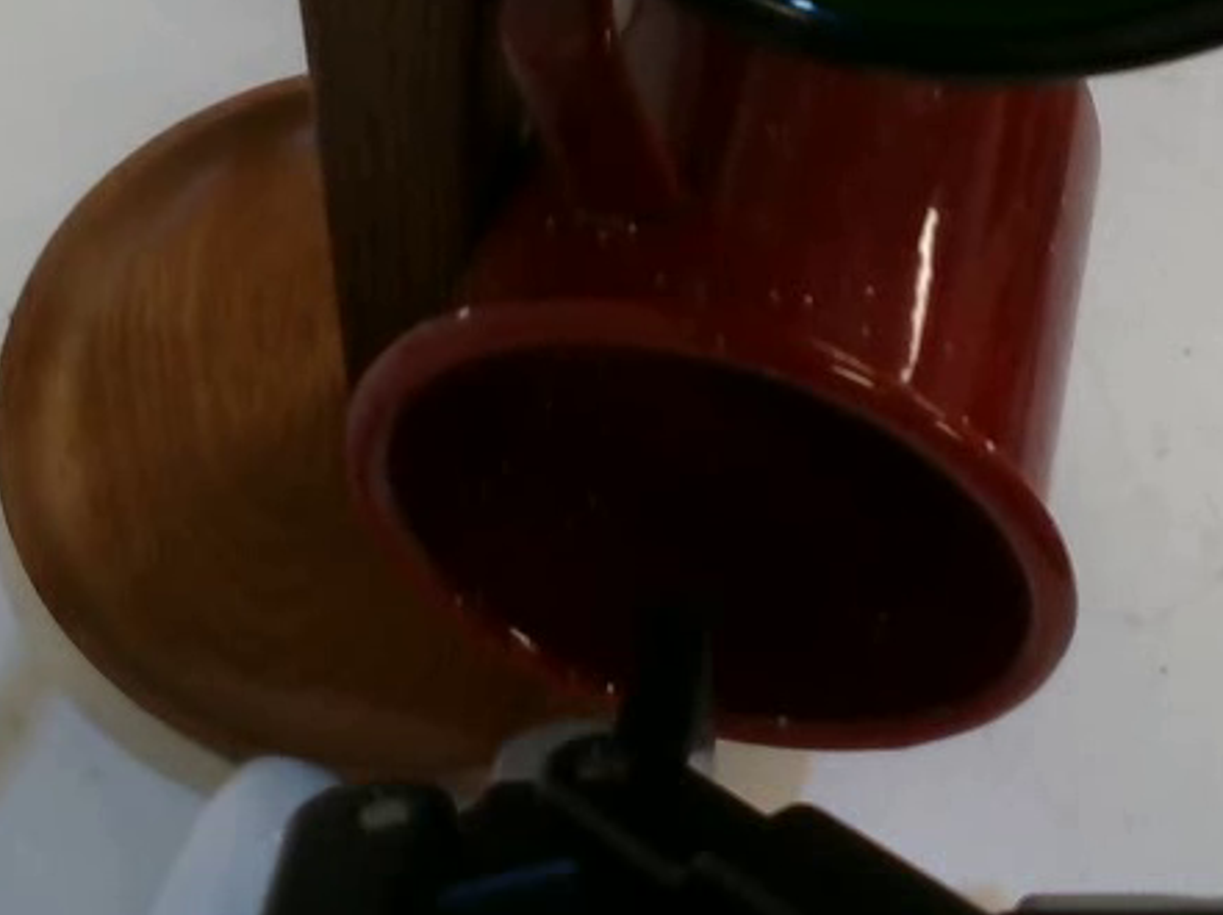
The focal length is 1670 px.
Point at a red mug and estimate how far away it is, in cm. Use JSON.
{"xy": [611, 450], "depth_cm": 26.8}
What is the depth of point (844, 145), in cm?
21.7
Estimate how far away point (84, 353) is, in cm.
30.6
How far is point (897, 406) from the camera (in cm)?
19.3
